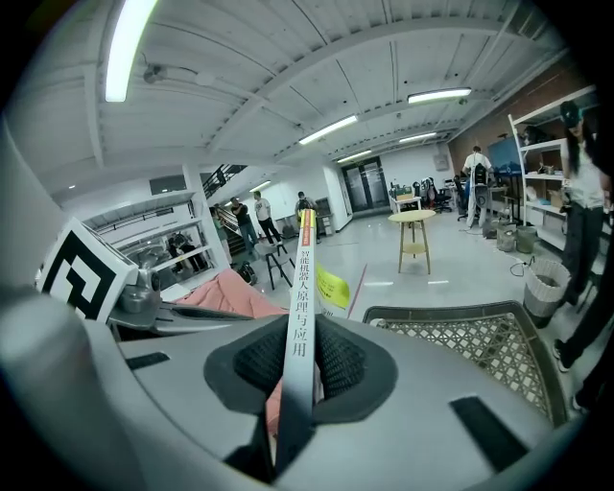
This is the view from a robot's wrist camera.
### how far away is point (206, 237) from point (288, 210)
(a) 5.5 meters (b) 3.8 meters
(b)

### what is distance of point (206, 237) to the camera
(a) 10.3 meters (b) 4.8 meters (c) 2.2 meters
(c)

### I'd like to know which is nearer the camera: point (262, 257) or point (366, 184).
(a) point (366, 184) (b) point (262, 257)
(b)

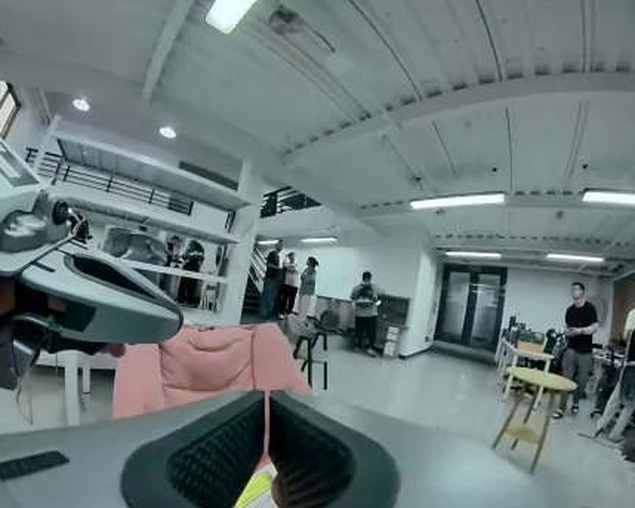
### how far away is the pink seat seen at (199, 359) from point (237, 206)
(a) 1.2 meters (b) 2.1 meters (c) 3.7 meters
(b)

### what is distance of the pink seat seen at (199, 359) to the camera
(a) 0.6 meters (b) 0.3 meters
(a)

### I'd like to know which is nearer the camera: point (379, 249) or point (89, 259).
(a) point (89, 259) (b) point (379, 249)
(a)

